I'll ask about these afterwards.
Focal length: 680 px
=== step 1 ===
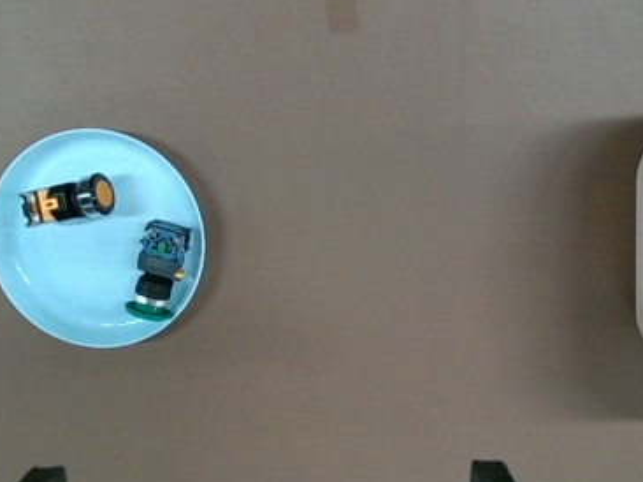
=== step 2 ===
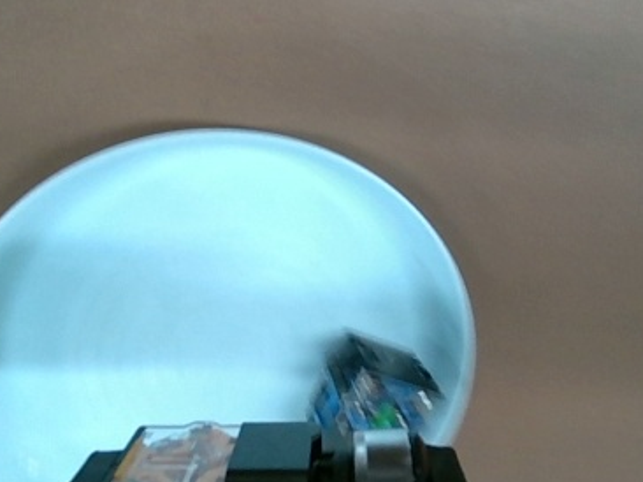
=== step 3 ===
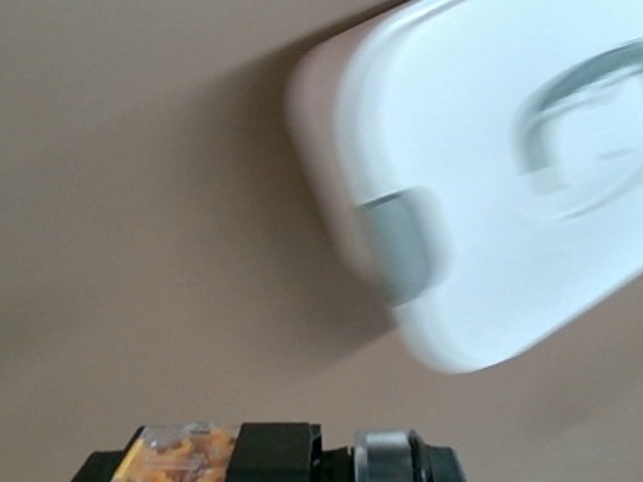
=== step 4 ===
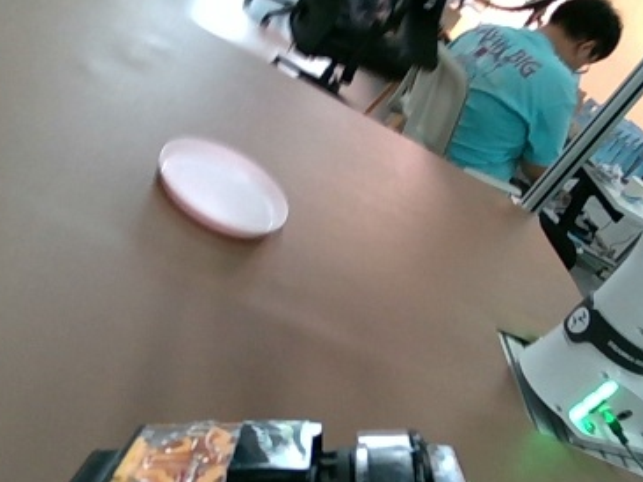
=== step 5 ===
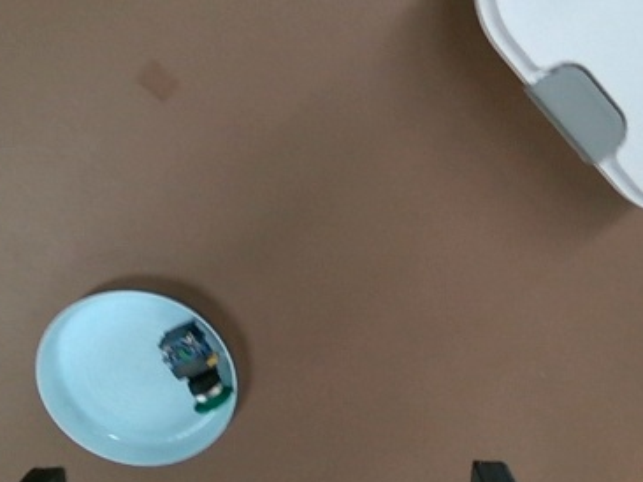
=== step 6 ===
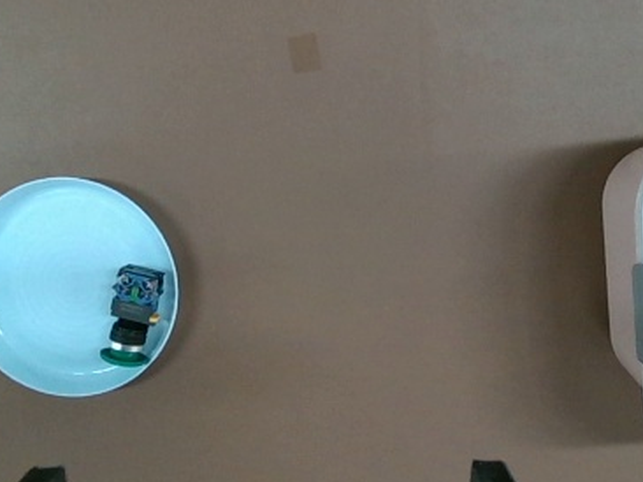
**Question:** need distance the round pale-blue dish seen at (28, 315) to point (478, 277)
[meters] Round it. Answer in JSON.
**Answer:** {"answer_m": 0.38}

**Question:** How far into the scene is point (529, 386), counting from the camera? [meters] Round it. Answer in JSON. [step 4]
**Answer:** {"answer_m": 0.96}

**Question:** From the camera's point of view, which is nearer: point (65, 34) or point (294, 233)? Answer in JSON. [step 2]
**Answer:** {"answer": "point (65, 34)"}

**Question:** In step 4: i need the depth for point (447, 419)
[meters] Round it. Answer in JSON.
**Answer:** {"answer_m": 0.80}

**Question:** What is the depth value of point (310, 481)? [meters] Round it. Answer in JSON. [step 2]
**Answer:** {"answer_m": 0.14}

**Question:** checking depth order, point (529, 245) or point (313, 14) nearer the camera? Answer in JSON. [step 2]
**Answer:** {"answer": "point (313, 14)"}

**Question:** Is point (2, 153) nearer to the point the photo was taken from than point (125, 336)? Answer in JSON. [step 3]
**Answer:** {"answer": true}

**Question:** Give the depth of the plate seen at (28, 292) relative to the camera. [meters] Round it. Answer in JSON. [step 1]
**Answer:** {"answer_m": 0.58}

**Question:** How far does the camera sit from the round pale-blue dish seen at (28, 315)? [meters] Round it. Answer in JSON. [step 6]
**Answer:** {"answer_m": 0.58}

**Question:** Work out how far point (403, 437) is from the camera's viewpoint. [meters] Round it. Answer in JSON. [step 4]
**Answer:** {"answer_m": 0.15}

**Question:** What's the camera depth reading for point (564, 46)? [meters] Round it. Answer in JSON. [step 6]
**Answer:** {"answer_m": 0.53}

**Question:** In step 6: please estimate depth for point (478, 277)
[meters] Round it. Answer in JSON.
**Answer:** {"answer_m": 0.56}

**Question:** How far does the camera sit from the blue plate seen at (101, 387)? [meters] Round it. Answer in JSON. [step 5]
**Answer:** {"answer_m": 0.65}

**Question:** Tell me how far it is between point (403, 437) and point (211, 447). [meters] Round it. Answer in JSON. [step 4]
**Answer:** {"answer_m": 0.04}

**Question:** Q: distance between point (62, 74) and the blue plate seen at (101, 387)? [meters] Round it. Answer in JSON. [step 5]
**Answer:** {"answer_m": 0.29}

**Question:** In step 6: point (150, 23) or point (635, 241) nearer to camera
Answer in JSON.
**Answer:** {"answer": "point (635, 241)"}

